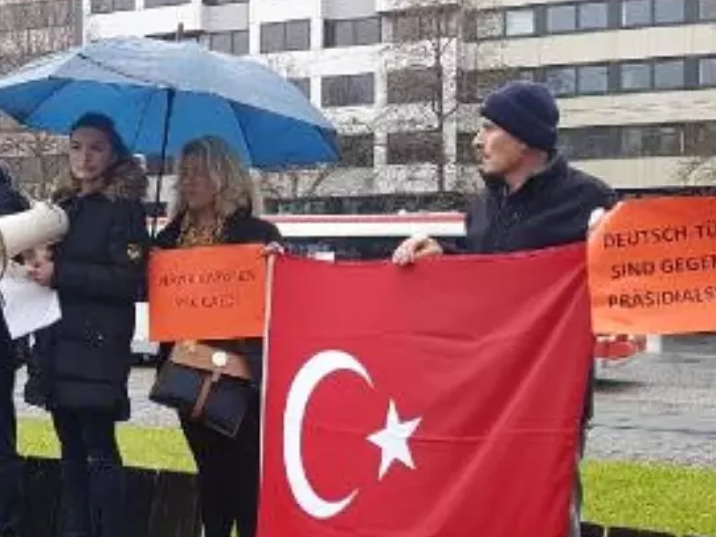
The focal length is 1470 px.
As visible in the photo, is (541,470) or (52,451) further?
(52,451)

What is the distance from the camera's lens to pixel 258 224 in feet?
19.1

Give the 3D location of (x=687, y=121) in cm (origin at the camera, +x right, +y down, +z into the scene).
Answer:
(1359, -610, 6205)

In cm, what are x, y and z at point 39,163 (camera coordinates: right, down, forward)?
(-1144, -379, 5202)

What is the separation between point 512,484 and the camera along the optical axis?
4651 mm

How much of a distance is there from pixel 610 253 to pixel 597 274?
0.08 m

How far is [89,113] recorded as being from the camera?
20.0ft

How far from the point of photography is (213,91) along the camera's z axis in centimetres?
552

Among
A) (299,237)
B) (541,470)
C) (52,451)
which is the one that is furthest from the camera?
(299,237)

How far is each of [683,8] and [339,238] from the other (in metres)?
35.0

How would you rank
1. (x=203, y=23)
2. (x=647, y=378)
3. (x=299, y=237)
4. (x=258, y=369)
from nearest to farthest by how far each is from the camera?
(x=258, y=369), (x=647, y=378), (x=299, y=237), (x=203, y=23)

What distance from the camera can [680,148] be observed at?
6179 cm

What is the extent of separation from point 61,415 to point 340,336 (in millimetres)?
1388

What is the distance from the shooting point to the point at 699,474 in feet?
34.4

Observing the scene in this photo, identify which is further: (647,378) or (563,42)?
(563,42)

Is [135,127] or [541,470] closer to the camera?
[541,470]

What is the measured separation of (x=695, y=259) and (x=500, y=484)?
948 millimetres

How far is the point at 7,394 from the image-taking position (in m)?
6.35

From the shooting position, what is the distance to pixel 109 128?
5851mm

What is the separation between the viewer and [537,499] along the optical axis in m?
4.60

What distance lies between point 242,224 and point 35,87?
1174 millimetres

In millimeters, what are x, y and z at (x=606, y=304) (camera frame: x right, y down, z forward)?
(740, 109, 4448)

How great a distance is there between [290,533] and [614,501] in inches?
158
